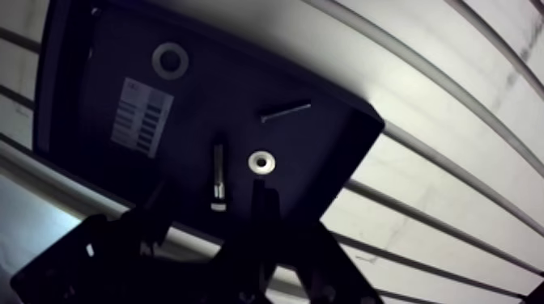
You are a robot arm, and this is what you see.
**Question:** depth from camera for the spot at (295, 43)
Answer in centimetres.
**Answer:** 17.4 centimetres.

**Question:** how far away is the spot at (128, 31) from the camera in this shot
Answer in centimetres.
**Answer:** 16.4 centimetres.

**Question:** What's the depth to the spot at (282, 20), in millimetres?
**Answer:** 167 millimetres.

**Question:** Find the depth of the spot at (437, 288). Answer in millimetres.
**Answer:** 291 millimetres.

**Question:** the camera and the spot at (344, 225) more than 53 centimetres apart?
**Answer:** No.

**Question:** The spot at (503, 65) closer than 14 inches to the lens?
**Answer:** Yes.

